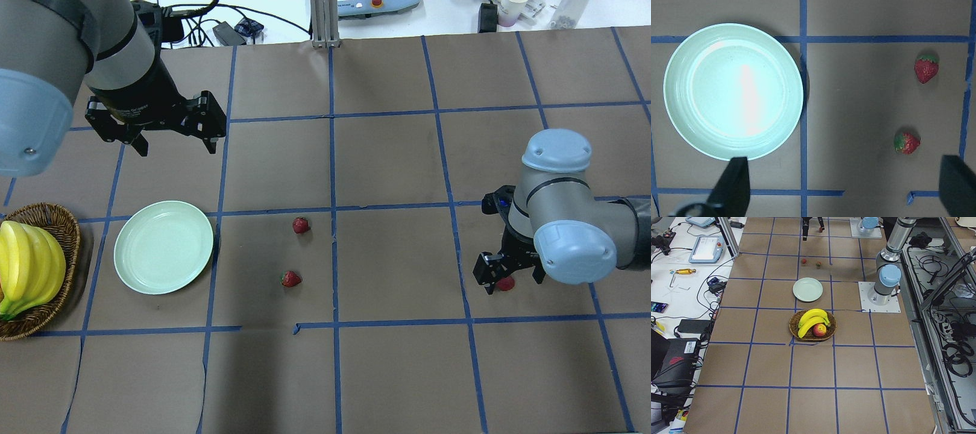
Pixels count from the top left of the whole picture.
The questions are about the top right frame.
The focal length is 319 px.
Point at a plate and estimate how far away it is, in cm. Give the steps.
Pixel: (733, 90)
Edges: (662, 92), (803, 92)
Span in the image = 803 − 662 = 141 px
Actual span ≈ 19.9 cm
Depth = focal length × actual span / span in the image = 319 × 19.9 / 141 = 45.0 cm
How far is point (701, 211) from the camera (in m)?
0.10
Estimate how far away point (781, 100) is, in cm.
46.4
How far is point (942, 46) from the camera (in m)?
0.45
